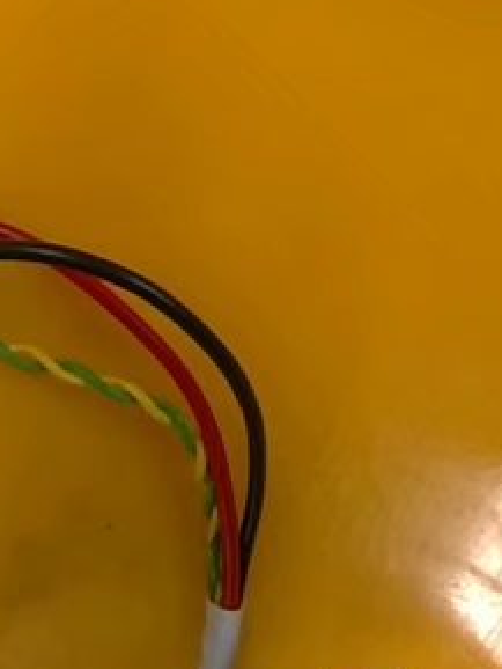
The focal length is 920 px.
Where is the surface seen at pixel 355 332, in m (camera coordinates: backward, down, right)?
(-0.106, 0.000, 0.011)

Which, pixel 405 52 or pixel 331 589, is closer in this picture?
pixel 405 52

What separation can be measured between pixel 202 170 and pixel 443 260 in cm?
2.9

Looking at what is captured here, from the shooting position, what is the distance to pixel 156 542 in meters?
0.112

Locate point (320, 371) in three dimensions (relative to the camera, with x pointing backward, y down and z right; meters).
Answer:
(-0.107, 0.004, 0.008)

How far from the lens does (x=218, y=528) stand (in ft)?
0.365

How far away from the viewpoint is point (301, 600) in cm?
11.8

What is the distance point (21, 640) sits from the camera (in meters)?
0.113

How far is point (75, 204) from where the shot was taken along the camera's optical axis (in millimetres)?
95

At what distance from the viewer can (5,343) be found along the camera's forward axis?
99 millimetres

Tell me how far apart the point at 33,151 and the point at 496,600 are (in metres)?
0.080

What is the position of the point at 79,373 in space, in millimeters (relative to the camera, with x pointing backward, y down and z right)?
(-101, 4, -19)

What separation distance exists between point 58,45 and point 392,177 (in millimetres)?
38

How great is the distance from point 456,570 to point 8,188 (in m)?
0.072

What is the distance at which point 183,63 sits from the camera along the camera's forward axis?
9.2 centimetres

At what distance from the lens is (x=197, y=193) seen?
0.097m

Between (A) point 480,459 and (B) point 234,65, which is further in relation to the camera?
(A) point 480,459

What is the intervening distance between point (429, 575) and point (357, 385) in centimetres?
2.8

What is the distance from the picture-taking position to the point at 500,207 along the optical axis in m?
0.104

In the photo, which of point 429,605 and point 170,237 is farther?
point 429,605
